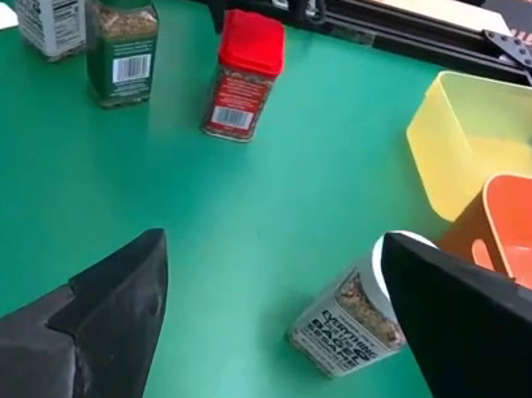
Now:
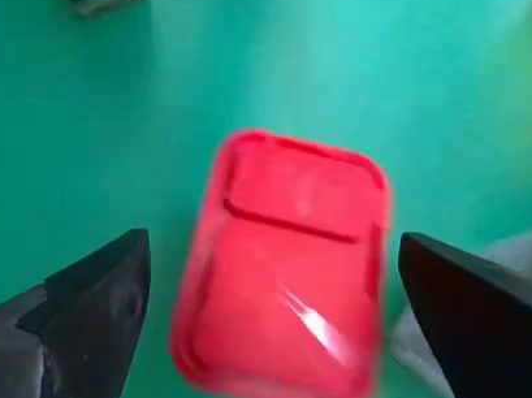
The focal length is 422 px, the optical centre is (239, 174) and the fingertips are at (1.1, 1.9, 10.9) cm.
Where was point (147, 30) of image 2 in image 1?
[145, 123]
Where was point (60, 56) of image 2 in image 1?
[86, 132]
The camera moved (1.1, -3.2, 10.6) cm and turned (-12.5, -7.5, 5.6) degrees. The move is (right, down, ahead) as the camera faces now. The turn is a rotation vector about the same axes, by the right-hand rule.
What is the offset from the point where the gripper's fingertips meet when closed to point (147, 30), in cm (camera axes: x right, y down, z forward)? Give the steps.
Match in image 1: (145, 123)
Lens distortion: small
Corrected for the turn = (145, 123) rotated by (12.5, 7.5, -5.6) degrees = (189, 35)
Shift in x = 189 - 147 = 42 px
Pixels from centre = 189 - 239 = -50 px
Depth = (focal length · move right - pixels from centre · move ahead) / shift = (422 · 1.1 - (-50) · 10.6) / 42 = (464.2 - (-530)) / 42 = 994.2 / 42 = 23.7 cm
Right of the camera = (x - centre x) · depth / focal length = (147 - 239) · 23.7 / 422 = -5.2 cm
Down from the camera = (y - centre y) · depth / focal length = (30 - 174) · 23.7 / 422 = -8.1 cm
From the fingertips = (right, down, depth) - fingertips = (-5.2, -8.1, 23.7) - (1.1, 1.9, 10.9) = (-6.3, -10.0, 12.8) cm
Would the fingertips close on that exact spot? no
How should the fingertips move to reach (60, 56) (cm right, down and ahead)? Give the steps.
Match in image 1: (86, 132)
Lens distortion: small
Corrected for the turn = (86, 132) rotated by (12.5, 7.5, -5.6) degrees = (133, 52)
Shift in x = 133 - 60 = 73 px
Pixels from centre = 133 - 239 = -106 px
Depth = (focal length · move right - pixels from centre · move ahead) / shift = (422 · 1.1 - (-106) · 10.6) / 73 = (464.2 - (-1123.6)) / 73 = 1587.8 / 73 = 21.8 cm
Right of the camera ≈ -9.4 cm
Down from the camera ≈ -6.2 cm
From the fingertips = (right, down, depth) - fingertips = (-9.4, -6.2, 21.8) - (1.1, 1.9, 10.9) = (-10.5, -8.1, 10.9) cm
Would the fingertips close on that exact spot? no
